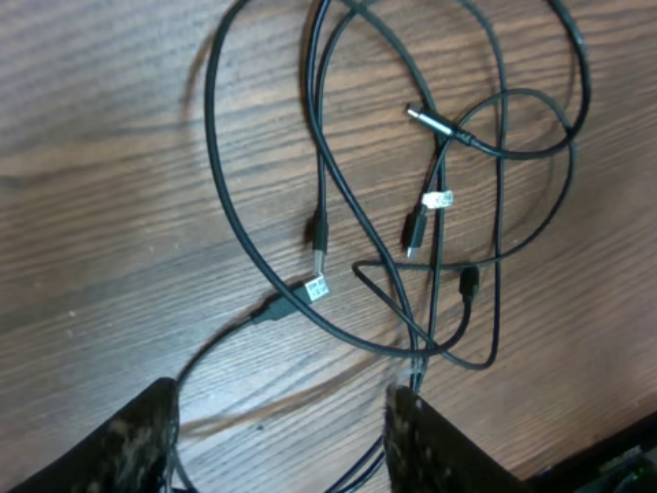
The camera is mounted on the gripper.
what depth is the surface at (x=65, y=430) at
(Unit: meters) 0.237 metres
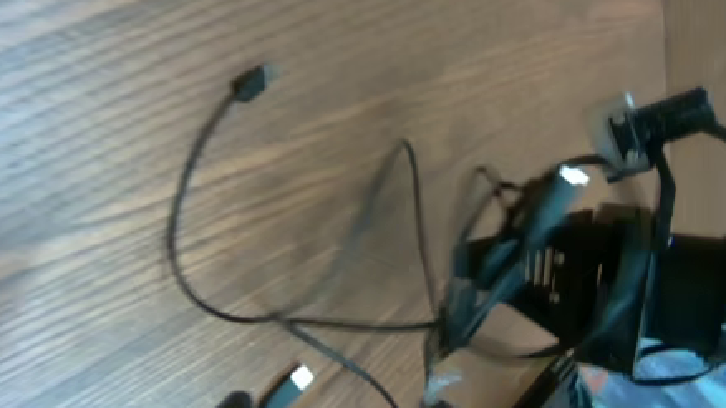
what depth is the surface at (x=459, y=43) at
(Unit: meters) 0.474 metres
